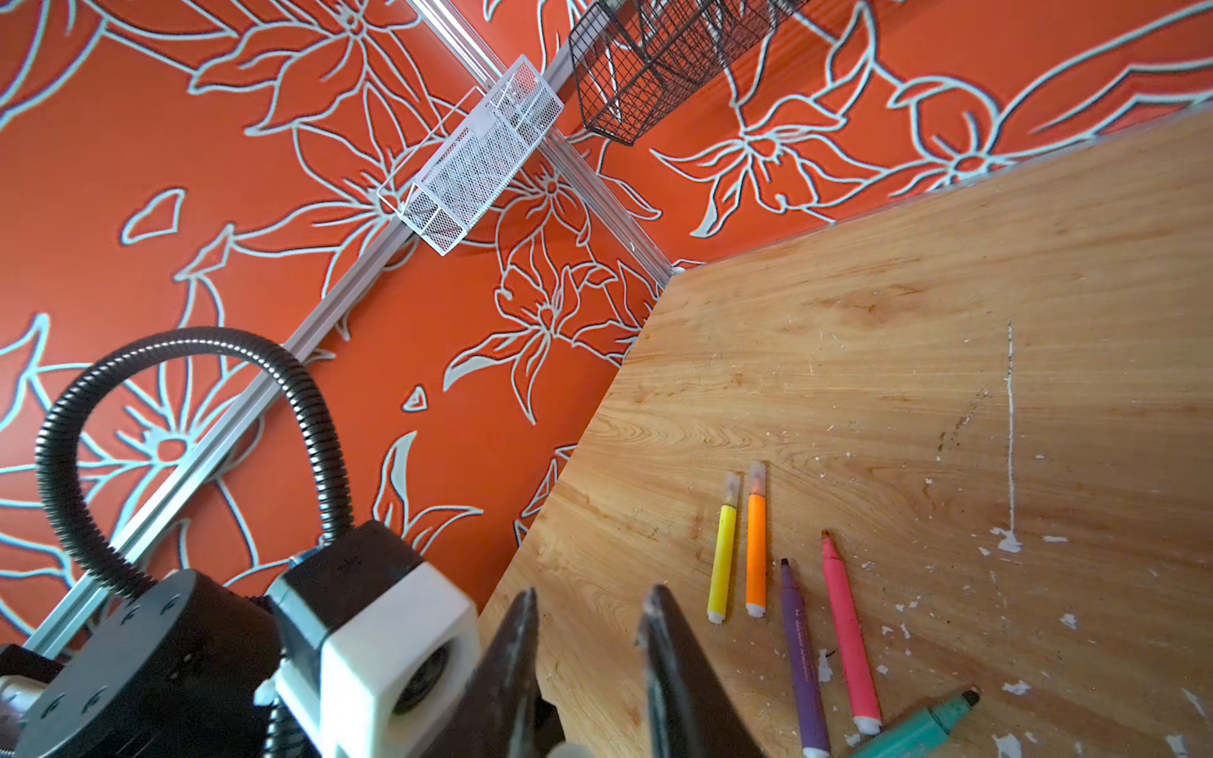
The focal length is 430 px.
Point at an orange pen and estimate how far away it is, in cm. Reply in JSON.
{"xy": [755, 546], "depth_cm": 37.8}
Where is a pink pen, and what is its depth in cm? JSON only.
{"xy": [865, 706], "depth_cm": 26.2}
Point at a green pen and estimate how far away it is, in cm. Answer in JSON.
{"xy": [924, 730], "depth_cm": 23.8}
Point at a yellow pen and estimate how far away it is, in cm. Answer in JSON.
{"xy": [722, 564], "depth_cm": 39.3}
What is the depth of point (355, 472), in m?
0.616
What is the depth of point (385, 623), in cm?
10.4
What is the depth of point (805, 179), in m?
0.591
